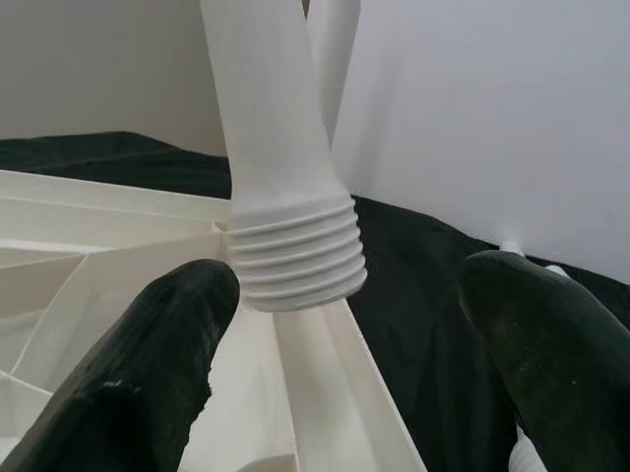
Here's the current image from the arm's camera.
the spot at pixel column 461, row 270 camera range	101 mm
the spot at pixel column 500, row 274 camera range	86 mm
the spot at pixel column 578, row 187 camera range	455 mm
